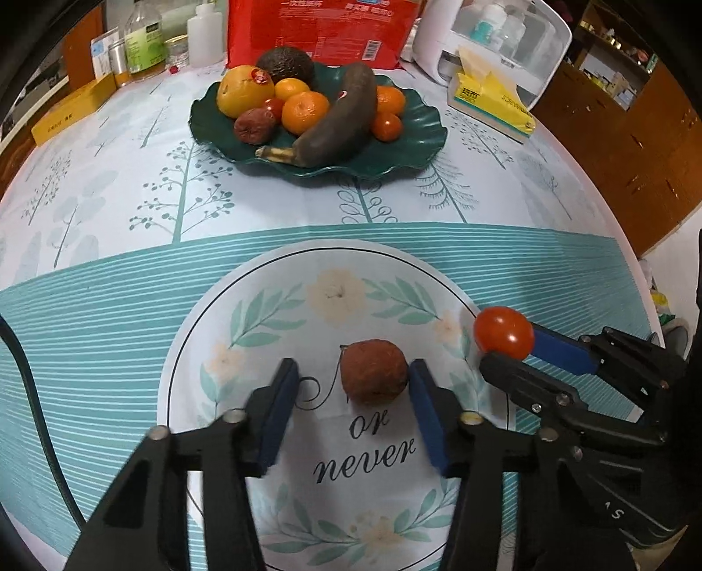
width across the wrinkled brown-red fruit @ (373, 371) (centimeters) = 2.9
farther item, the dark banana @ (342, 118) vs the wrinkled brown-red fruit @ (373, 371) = dark banana
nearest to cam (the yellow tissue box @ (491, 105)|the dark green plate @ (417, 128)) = dark green plate
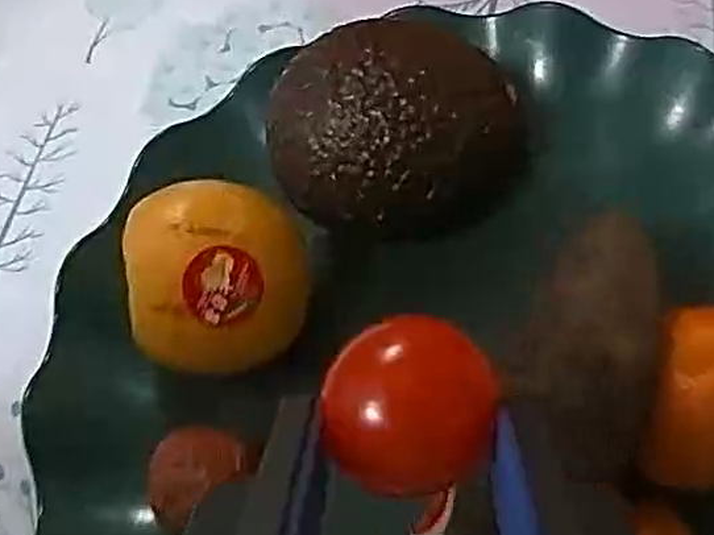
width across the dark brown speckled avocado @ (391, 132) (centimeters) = 7.3
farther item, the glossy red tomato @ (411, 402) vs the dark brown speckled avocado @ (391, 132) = dark brown speckled avocado
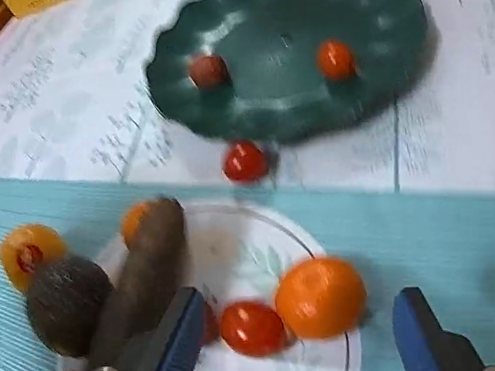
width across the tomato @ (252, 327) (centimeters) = 3.4
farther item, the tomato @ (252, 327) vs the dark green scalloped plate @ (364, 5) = dark green scalloped plate
